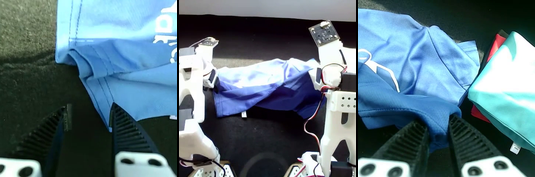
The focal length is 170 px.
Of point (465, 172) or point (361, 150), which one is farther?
point (361, 150)

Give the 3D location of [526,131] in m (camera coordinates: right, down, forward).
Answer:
(0.115, 0.062, 0.239)

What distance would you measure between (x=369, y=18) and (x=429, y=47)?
106 mm

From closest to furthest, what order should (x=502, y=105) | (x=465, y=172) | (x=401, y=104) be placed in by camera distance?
(x=465, y=172), (x=401, y=104), (x=502, y=105)

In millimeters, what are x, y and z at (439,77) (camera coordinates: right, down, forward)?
(-12, -18, 288)

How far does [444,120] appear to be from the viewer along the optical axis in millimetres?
118

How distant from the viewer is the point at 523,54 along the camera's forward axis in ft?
0.839

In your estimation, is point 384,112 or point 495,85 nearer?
point 384,112

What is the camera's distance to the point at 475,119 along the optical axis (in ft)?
0.989

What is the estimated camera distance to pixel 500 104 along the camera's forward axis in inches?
9.36

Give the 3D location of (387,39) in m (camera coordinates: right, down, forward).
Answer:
(-0.097, -0.080, 0.278)

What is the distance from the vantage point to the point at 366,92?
0.439 feet

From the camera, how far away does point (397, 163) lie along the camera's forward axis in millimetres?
75

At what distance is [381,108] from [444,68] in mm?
175

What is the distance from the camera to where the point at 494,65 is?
253 mm

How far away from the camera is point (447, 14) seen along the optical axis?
307mm

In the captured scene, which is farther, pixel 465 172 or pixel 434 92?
pixel 434 92

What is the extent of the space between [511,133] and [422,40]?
0.671ft

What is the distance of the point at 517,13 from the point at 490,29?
0.233 feet

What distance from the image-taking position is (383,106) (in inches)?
5.03

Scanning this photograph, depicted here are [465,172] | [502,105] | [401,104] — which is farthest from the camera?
[502,105]

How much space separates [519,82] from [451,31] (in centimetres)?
15.1

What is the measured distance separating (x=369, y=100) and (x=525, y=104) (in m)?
0.206
